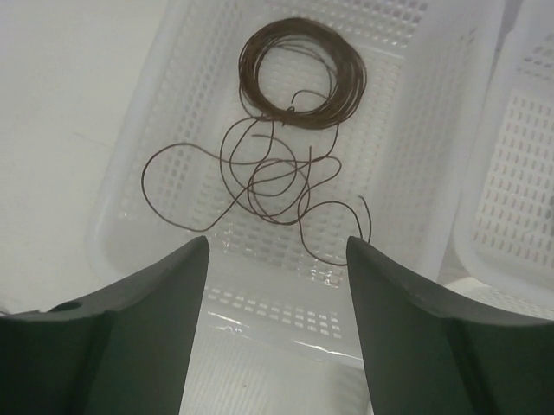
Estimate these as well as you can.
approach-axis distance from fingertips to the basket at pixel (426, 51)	265 mm
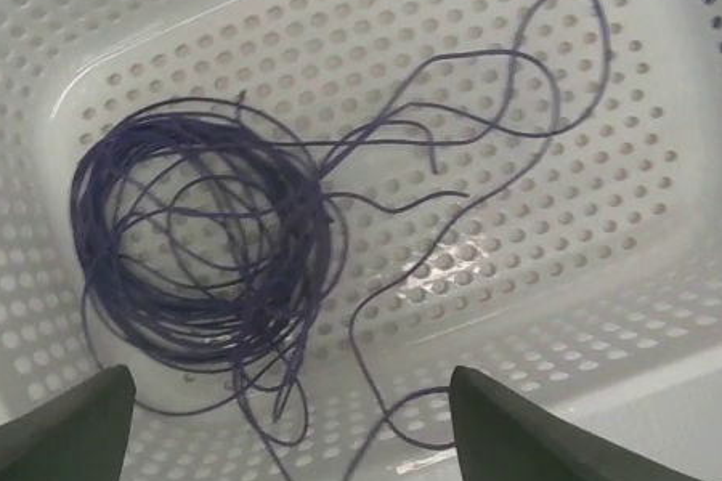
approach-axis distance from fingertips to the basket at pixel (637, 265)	124 mm
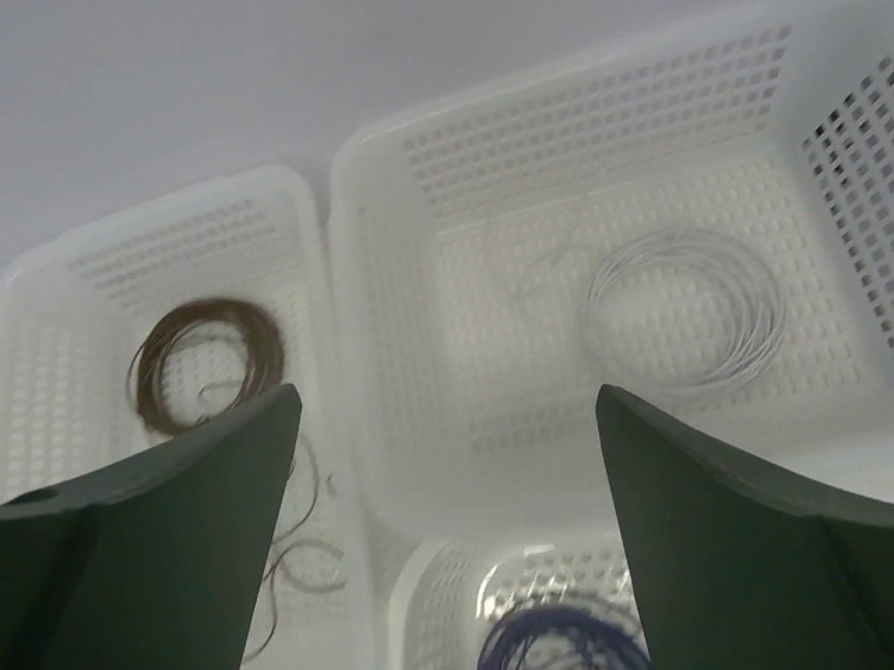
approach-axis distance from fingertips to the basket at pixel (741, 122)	288 mm
